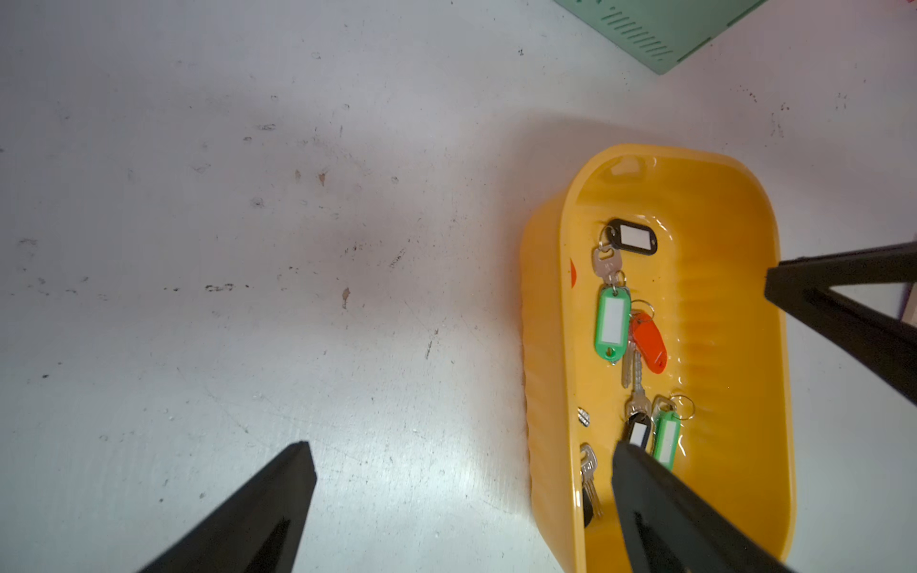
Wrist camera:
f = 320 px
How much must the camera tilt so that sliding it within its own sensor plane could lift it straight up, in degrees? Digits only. 72
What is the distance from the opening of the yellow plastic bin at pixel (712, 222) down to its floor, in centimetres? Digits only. 6.1
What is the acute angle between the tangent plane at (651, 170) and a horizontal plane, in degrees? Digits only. 83
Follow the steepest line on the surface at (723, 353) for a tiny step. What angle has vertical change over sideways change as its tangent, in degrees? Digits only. 83
